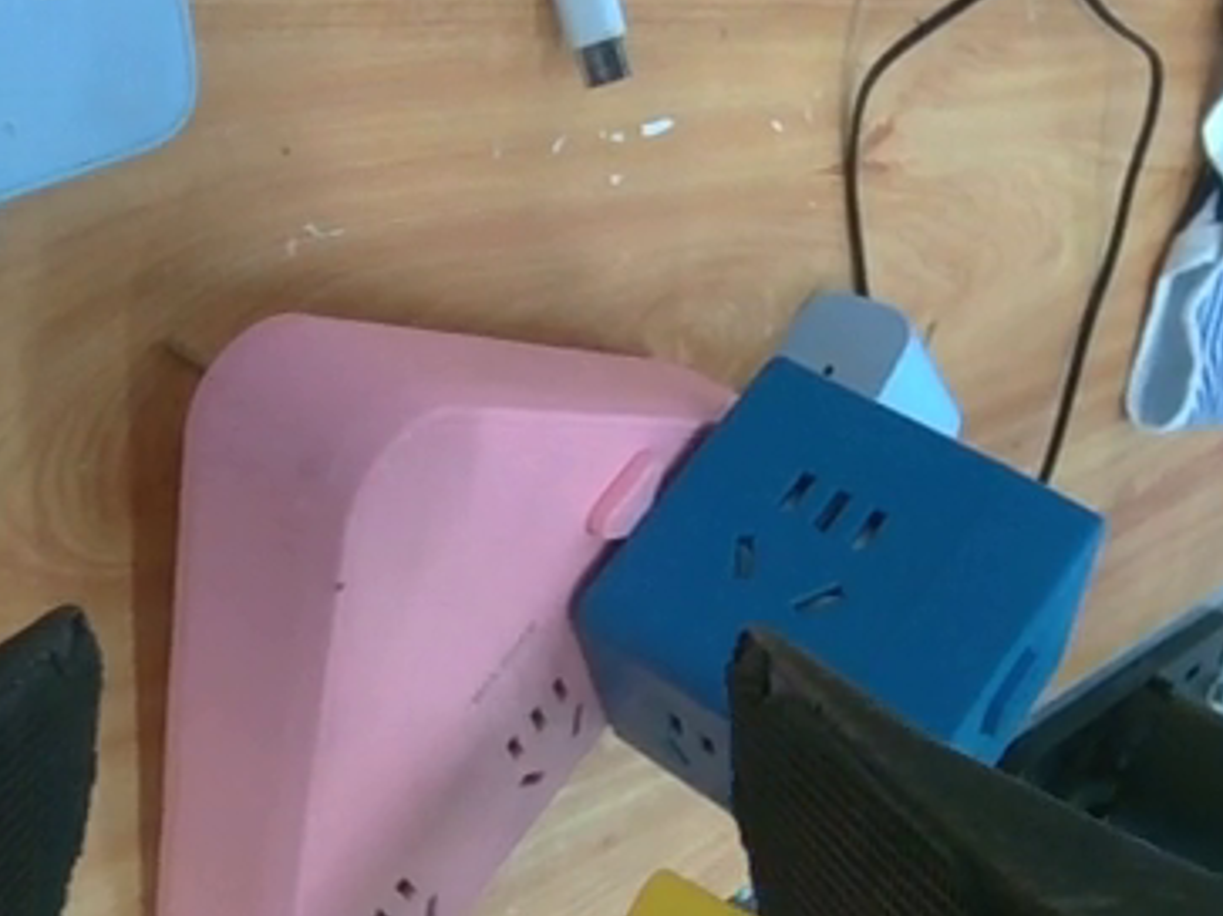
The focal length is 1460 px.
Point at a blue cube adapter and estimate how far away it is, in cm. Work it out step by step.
Position in the image: (843, 533)
Opposite edges: (641, 523), (1026, 716)
Size in the image = sqrt((1026 - 641)^2 + (716 - 523)^2) = 431 px
Real size: about 6.4 cm
Depth = focal length * real size / size in the image = 1460 * 6.4 / 431 = 21.7 cm
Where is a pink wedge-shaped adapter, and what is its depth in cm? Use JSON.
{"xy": [429, 466], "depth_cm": 18.6}
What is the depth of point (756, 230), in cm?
30.1
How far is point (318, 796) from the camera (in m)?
0.20
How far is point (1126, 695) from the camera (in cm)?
55.5
